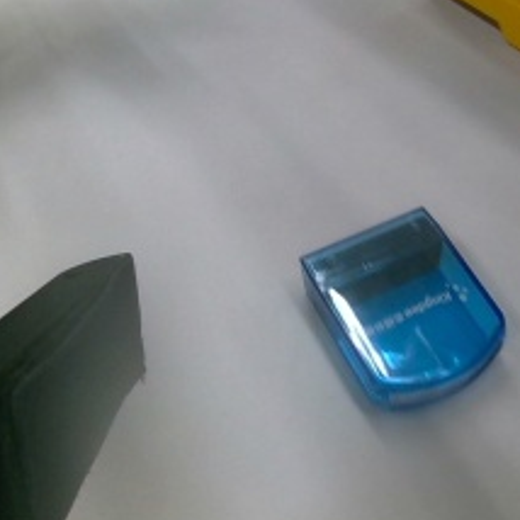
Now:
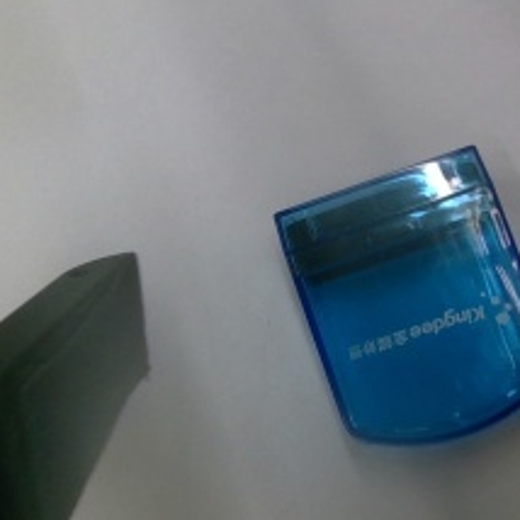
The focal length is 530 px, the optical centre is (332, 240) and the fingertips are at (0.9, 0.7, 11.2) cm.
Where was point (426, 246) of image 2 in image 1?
[403, 262]
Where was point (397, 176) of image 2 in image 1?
[381, 227]
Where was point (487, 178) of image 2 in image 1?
[436, 224]
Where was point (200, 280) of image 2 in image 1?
[235, 325]
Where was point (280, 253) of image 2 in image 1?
[302, 290]
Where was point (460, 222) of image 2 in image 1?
[425, 249]
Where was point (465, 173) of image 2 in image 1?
[421, 223]
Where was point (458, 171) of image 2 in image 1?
[415, 222]
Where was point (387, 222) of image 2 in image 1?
[375, 252]
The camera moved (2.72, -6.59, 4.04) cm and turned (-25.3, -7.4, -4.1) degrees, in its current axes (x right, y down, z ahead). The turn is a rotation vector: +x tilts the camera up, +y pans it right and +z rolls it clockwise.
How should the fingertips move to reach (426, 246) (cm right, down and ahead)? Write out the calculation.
In image 1: (403, 262)
Lens distortion: small
Without the rotation = (403, 262) rotated by (25.3, 7.4, 4.1) degrees = (492, 21)
Parallax in y = 21 − 246 = -225 px
Pixels from centre = 21 − 240 = -219 px
Depth = (focal length × move down − pixels from centre × move ahead) ÷ parallax = (530 × (-6.59) − (-219) × 4.04) ÷ (-225) = (-3492.7 − (-884.76)) ÷ (-225) = -2607.94 ÷ (-225) = 11.6 cm
Right of the camera = (x − centre x) × depth ÷ focal length = (426 − 332) × 11.6 ÷ 530 = 2.1 cm
Down from the camera = (y − centre y) × depth ÷ focal length = (246 − 240) × 11.6 ÷ 530 = 0.1 cm
Offset = (right, down, depth) − fingertips = (2.1, 0.1, 11.6) − (0.9, 0.7, 11.2) = (1.2, -0.6, 0.4) cm
Would the fingertips close on that exact spot? yes
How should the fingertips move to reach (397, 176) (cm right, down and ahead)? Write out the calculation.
In image 1: (381, 227)
Lens distortion: small
Without the rotation = (381, 227) rotated by (25.3, 7.4, 4.1) degrees = (473, -23)
Parallax in y = -23 − 176 = -199 px
Pixels from centre = -23 − 240 = -263 px
Depth = (focal length × move down − pixels from centre × move ahead) ÷ parallax = (530 × (-6.59) − (-263) × 4.04) ÷ (-199) = (-3492.7 − (-1062.52)) ÷ (-199) = -2430.18 ÷ (-199) = 12.2 cm
Right of the camera = (x − centre x) × depth ÷ focal length = (397 − 332) × 12.2 ÷ 530 = 1.5 cm
Down from the camera = (y − centre y) × depth ÷ focal length = (176 − 240) × 12.2 ÷ 530 = -1.5 cm
Offset = (right, down, depth) − fingertips = (1.5, -1.5, 12.2) − (0.9, 0.7, 11.2) = (0.6, -2.2, 1.0) cm
Would the fingertips close on that exact spot? no
